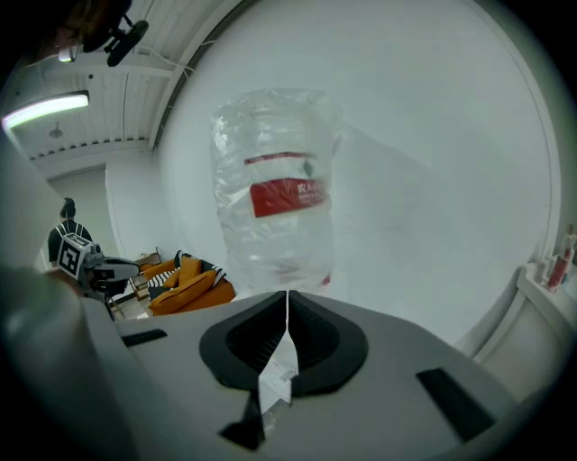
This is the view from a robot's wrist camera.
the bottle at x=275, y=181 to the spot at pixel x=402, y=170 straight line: 34.3cm
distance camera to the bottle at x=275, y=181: 20.6cm
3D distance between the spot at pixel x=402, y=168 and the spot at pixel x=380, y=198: 10.2cm
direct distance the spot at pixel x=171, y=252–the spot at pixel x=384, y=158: 299.2cm
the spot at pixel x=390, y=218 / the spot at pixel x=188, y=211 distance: 152.7cm
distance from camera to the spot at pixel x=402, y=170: 28.8cm
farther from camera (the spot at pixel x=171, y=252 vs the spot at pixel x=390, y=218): The spot at pixel x=171, y=252
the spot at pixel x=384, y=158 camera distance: 30.5cm
